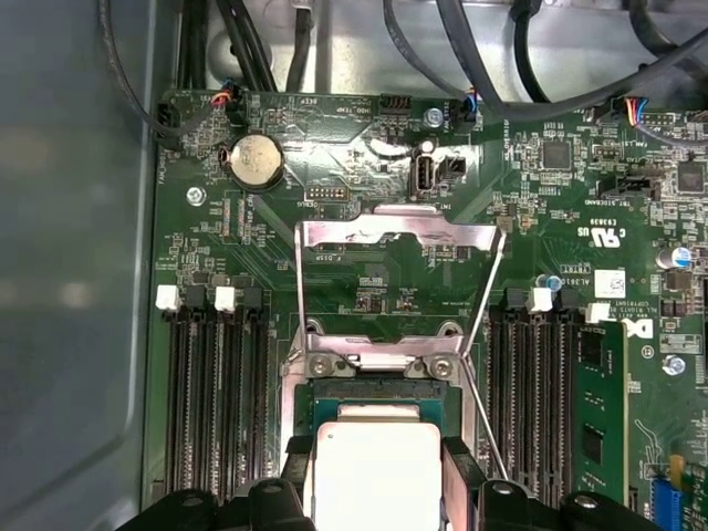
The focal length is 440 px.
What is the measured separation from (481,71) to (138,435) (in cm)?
17.9

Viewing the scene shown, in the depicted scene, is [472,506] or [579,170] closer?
[472,506]

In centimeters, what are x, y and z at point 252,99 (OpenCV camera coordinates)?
(-4.0, -6.9, 17.7)

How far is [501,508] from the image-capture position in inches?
3.88

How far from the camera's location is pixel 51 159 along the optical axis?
11.4 cm

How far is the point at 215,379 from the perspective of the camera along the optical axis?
16.8 cm

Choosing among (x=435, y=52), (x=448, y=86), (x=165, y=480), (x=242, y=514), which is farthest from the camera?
(x=435, y=52)

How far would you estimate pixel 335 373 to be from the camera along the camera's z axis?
0.528 ft

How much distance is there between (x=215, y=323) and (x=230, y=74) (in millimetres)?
110

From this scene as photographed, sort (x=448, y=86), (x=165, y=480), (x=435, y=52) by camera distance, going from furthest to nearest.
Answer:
(x=435, y=52)
(x=165, y=480)
(x=448, y=86)

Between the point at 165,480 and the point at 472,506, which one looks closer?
the point at 472,506

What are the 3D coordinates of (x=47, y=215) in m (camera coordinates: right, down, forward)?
(-0.079, -0.014, 0.113)

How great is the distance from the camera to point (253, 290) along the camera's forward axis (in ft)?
0.515

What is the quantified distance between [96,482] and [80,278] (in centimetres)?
6.7

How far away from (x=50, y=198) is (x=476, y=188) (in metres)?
0.146

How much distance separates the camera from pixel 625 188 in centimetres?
17.4

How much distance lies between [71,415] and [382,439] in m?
0.094

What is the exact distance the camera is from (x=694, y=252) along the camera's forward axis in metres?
0.181

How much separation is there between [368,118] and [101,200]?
0.103m

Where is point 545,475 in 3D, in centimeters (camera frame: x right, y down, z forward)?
(7.6, 8.0, 17.0)

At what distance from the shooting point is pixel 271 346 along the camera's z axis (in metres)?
0.171

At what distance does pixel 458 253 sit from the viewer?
17.6 cm

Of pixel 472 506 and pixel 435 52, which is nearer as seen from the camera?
pixel 472 506
